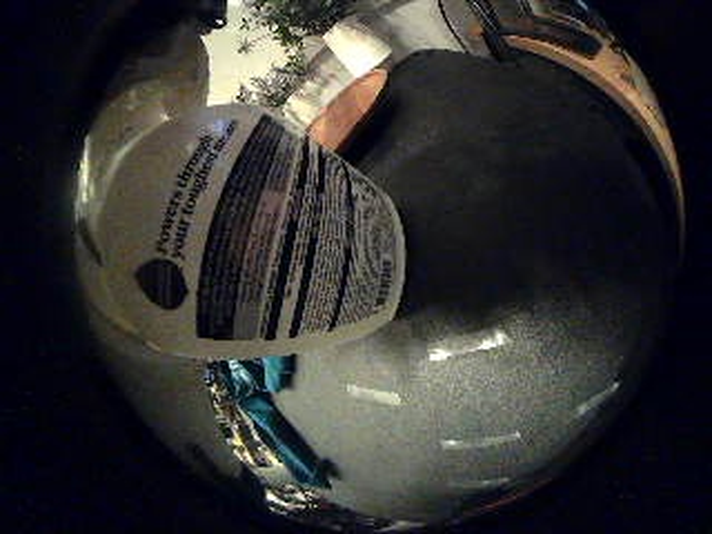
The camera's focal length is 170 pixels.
The depth of point (x=486, y=121) is 0.12 m.
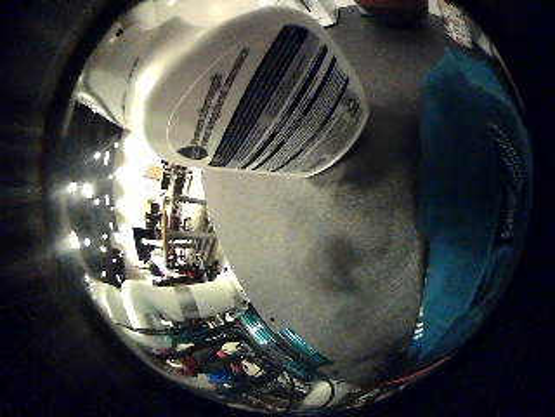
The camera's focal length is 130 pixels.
The depth of point (x=248, y=242) is 0.18 m.
